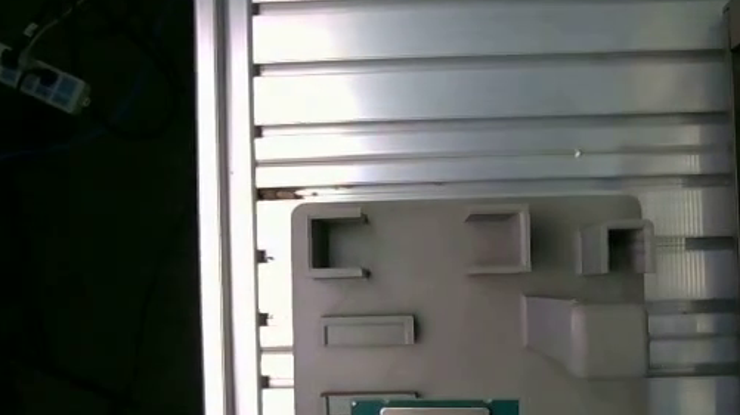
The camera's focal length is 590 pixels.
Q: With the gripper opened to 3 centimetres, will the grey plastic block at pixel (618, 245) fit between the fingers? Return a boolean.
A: false
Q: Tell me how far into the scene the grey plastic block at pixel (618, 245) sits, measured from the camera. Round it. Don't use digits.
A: thirty-five centimetres
